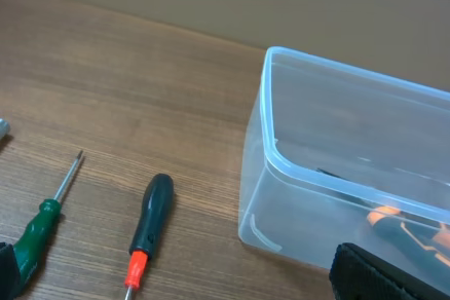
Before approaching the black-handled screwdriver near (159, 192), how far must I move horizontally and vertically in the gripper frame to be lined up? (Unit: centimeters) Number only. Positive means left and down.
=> (+1.4, +8.3)
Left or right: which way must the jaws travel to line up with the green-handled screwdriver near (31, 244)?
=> left
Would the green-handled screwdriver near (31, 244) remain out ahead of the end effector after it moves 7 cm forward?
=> yes
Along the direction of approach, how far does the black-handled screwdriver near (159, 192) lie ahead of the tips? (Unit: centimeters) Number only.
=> 15.3
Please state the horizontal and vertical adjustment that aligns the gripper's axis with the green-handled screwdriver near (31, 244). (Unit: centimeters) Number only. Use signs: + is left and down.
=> (+9.6, +8.6)
